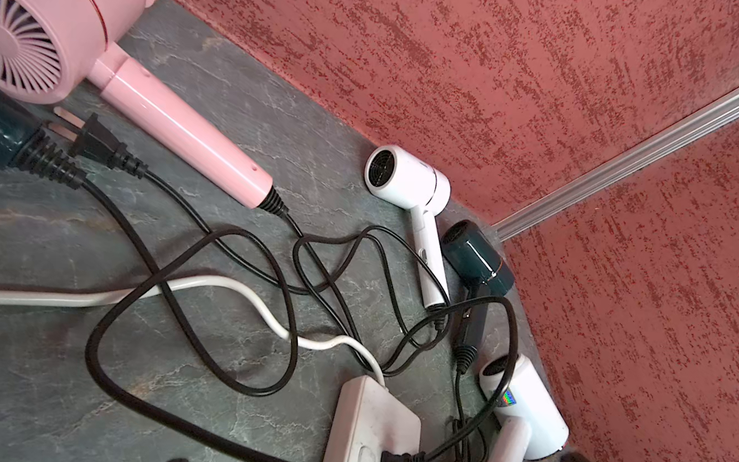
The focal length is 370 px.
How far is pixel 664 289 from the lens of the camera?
67.6 cm

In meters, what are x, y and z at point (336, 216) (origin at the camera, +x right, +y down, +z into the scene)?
(-0.036, -0.014, 0.425)

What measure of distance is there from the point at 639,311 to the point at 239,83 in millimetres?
764

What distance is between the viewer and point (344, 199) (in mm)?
450

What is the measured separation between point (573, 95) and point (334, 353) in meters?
0.542

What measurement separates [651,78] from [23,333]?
2.620ft

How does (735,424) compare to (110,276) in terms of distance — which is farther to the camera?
(735,424)

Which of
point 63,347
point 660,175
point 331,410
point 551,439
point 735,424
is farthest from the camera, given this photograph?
point 660,175

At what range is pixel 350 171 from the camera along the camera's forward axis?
1.609ft

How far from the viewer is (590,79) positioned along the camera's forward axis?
585 mm

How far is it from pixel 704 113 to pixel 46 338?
963mm

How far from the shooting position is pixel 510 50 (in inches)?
20.39

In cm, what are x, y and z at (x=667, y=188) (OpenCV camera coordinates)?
(57.8, -7.4, 72.1)

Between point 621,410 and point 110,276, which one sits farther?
point 621,410

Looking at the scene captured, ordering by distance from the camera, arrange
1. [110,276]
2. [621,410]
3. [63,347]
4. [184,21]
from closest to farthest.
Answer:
[63,347] → [110,276] → [184,21] → [621,410]

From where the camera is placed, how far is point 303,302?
1.079 feet

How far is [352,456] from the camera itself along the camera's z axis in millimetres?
255

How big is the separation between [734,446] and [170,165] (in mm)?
855

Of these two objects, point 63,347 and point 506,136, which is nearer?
point 63,347

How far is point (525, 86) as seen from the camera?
572mm

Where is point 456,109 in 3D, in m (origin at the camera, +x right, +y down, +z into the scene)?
(0.134, -0.173, 0.587)

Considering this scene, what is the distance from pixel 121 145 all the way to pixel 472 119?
50.1cm

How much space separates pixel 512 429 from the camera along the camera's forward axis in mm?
428
